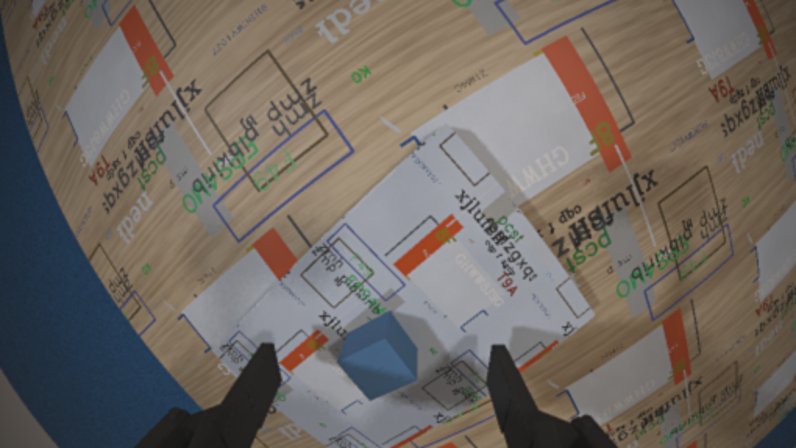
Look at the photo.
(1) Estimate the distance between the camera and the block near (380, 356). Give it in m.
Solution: Around 0.142 m
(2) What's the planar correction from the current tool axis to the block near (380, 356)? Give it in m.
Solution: 0.000 m left, 0.006 m up
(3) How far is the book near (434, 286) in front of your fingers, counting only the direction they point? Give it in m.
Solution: Around 0.023 m
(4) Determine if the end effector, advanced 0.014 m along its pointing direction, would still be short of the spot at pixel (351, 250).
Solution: Yes
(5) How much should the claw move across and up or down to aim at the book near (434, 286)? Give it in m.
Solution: 0.024 m right, 0.027 m up
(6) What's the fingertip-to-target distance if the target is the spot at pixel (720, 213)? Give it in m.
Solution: Around 0.225 m
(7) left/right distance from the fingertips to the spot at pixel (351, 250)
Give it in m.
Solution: 0.013 m left
